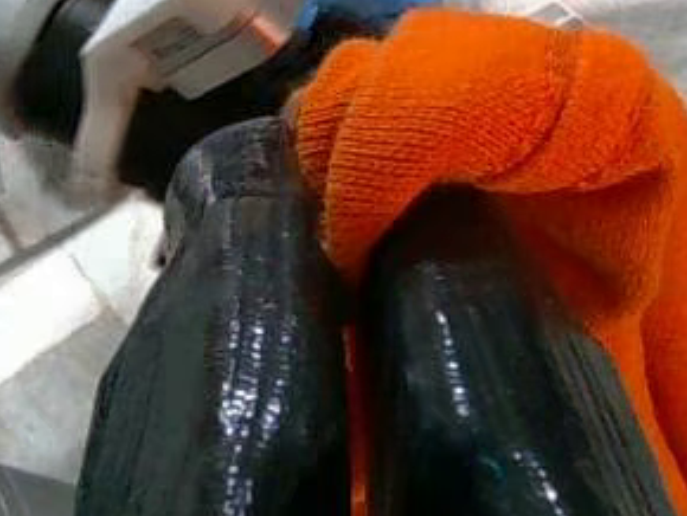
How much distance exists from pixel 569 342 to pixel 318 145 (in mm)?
25

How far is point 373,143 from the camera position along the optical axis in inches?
2.77

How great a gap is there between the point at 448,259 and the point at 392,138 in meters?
0.01

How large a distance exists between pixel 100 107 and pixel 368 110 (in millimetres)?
188

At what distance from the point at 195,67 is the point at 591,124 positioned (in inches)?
6.40

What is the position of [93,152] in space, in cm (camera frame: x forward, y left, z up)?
(25.8, 6.8, 2.9)

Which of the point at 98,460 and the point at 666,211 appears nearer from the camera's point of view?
the point at 98,460

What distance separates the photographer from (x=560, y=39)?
3.16 inches

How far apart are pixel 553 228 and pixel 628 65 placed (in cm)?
1.5

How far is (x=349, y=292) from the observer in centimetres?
7.2

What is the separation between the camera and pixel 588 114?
7.7 centimetres

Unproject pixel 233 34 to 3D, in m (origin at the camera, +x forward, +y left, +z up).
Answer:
(0.209, 0.025, 0.050)

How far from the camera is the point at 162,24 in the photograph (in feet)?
0.70

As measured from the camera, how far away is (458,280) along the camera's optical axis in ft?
0.21

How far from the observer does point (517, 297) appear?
0.06 metres

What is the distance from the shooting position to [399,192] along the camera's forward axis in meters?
0.07

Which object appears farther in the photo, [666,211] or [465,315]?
[666,211]

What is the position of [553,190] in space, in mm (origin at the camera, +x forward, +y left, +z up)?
(80, -17, 6)

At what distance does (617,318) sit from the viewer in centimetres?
9.3
